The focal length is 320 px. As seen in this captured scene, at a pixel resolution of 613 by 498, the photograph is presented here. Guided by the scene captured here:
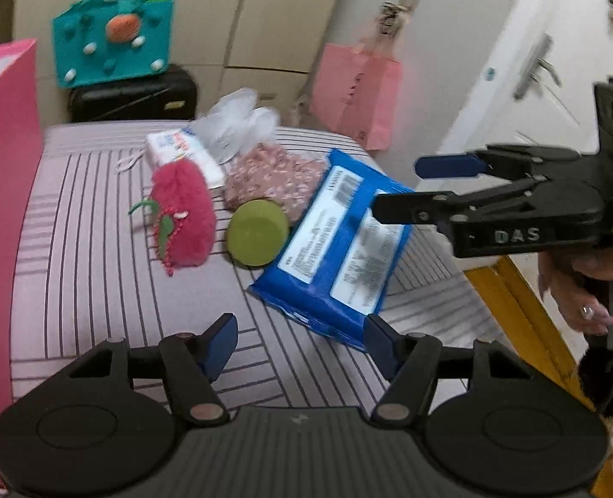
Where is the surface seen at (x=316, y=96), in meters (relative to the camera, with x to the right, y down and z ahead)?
(0.037, -0.498, 0.957)

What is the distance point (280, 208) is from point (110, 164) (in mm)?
161

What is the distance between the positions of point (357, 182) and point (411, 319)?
11.0 centimetres

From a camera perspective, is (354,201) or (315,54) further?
(315,54)

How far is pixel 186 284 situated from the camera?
0.186 metres

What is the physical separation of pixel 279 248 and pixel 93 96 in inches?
27.89

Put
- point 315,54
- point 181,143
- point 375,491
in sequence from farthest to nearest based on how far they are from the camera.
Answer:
point 315,54 > point 181,143 > point 375,491

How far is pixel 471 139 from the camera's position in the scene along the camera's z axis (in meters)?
0.723

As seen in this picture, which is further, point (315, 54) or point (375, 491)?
point (315, 54)

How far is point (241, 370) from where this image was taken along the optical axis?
16.2 cm

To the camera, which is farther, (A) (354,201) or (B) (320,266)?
(A) (354,201)

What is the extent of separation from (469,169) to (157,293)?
22.8 centimetres

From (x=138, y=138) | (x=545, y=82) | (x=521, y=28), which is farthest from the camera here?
(x=545, y=82)

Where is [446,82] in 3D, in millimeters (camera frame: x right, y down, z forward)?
(348, -407, 649)

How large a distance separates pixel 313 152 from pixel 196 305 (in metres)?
0.239

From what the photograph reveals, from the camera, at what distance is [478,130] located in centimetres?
70.3

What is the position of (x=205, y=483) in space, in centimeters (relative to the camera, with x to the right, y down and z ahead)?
(-1.5, 3.6, 3.7)

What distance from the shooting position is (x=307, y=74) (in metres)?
1.102

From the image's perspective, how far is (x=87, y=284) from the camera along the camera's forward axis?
0.521 feet

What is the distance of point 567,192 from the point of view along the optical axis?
0.401 ft

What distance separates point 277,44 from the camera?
3.074 feet

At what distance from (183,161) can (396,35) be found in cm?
82.6

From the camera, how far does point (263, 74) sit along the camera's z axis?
3.331 feet
